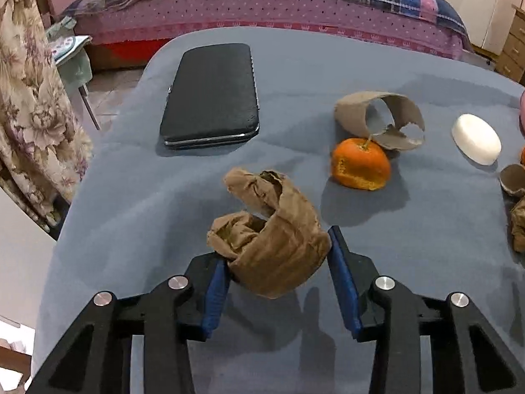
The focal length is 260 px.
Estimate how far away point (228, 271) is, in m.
0.097
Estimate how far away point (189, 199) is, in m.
0.157
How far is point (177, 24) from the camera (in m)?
1.009
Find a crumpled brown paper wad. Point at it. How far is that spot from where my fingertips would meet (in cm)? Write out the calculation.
Where the fingertips would meet: at (279, 238), depth ≈ 13.1 cm
Crumpled brown paper wad: at (272, 244), depth ≈ 9.7 cm
Ahead = object depth - fingertip depth = 9.7 - 13.1 = -3.4 cm
Right of the fingertips ≈ -0.3 cm
Down from the fingertips ≈ -0.7 cm
Total distance = √(ahead² + right² + down²) = √((-3.4)² + (-0.3)² + (-0.7)²) = 3.5 cm
